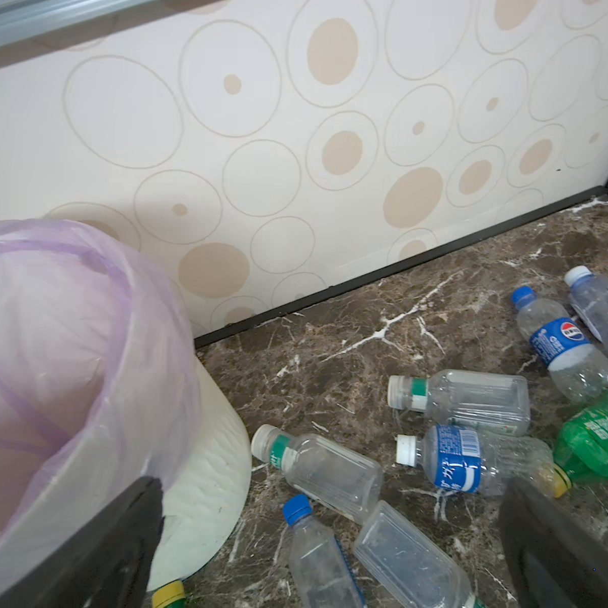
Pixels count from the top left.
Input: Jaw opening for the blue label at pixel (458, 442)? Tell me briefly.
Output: The blue label at pixel (458, 442): about 4.5cm.
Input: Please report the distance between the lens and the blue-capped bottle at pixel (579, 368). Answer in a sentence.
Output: The depth is 40.8cm.
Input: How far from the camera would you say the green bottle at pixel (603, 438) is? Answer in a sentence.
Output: Its depth is about 35.8cm.
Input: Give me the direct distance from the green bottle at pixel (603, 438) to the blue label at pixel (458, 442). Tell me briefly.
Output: Around 14.9cm.
